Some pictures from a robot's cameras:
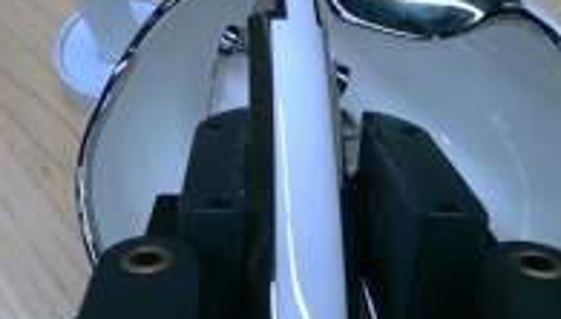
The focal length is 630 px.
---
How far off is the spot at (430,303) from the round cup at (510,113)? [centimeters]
Approximately 10.5 centimeters

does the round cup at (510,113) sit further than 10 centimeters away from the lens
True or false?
True

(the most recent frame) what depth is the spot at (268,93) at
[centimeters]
Approximately 9.2 centimeters

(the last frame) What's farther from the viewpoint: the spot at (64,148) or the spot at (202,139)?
The spot at (64,148)

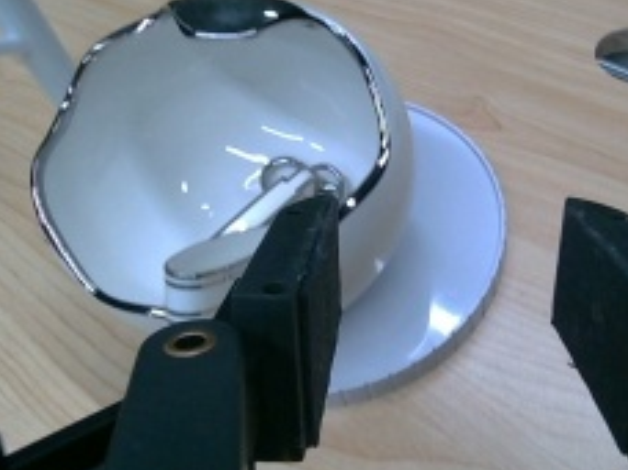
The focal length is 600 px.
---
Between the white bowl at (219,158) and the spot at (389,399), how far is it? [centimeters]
Approximately 13.0 centimeters

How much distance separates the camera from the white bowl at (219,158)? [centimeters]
Approximately 27.7 centimeters

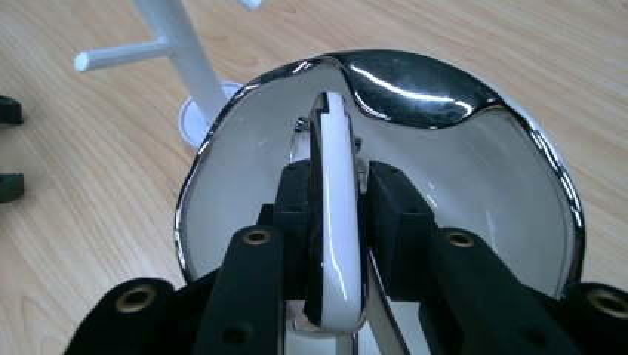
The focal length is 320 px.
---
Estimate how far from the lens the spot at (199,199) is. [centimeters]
Approximately 12.2 centimeters

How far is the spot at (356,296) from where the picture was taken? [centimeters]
Approximately 7.3 centimeters

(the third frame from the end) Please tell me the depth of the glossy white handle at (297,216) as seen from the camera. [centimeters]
Approximately 8.2 centimeters

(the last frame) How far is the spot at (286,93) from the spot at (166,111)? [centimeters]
Approximately 16.9 centimeters

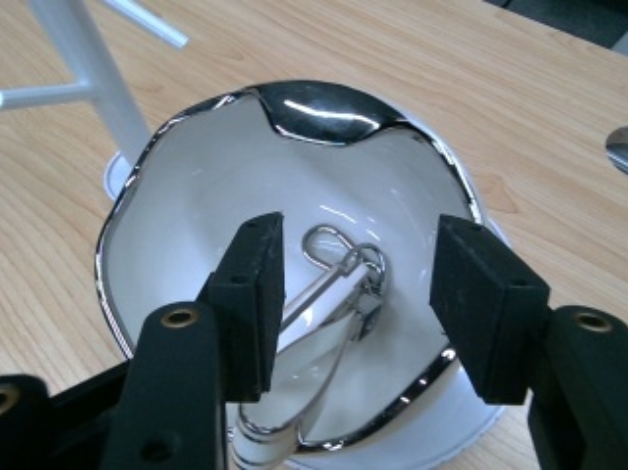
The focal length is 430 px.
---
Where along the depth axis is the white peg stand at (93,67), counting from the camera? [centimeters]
Approximately 19.0 centimeters

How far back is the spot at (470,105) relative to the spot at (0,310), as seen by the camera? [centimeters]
Approximately 5.5 centimeters

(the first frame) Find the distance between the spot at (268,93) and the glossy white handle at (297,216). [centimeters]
Approximately 2.0 centimeters

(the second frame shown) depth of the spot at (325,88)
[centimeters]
Approximately 24.1 centimeters

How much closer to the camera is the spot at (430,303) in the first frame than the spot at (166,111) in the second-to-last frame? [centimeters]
17.1 centimeters

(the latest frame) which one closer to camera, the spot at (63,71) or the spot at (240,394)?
The spot at (240,394)

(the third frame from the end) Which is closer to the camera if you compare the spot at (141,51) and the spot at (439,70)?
The spot at (141,51)

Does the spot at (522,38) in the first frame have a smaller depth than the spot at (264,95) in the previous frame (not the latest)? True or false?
False

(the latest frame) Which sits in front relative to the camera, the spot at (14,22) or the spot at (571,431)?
The spot at (571,431)

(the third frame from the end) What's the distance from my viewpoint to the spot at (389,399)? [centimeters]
Approximately 24.2 centimeters

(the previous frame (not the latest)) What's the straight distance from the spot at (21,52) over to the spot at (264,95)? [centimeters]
Approximately 31.2 centimeters

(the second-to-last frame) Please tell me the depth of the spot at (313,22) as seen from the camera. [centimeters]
Approximately 27.4 centimeters

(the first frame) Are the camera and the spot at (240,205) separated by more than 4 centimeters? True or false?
True

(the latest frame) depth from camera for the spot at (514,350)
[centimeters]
Approximately 7.7 centimeters

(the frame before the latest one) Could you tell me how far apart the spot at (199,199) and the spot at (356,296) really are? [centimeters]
Approximately 7.5 centimeters

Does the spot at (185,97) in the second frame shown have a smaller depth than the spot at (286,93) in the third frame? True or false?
False

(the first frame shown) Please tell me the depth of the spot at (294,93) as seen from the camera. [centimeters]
Approximately 9.1 centimeters

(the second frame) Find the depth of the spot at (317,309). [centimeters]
Approximately 8.5 centimeters

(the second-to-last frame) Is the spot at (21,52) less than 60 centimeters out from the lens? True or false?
True

